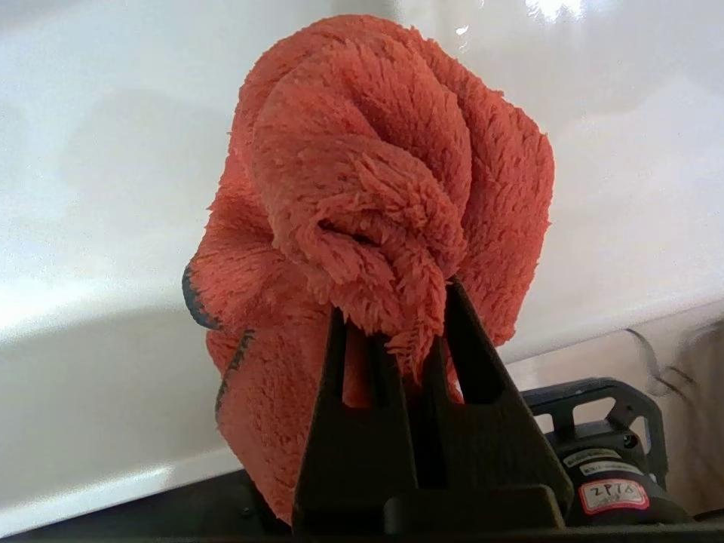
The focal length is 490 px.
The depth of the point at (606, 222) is 25.6 cm.
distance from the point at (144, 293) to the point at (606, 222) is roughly 26.7 cm
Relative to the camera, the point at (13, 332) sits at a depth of 30.7 cm.
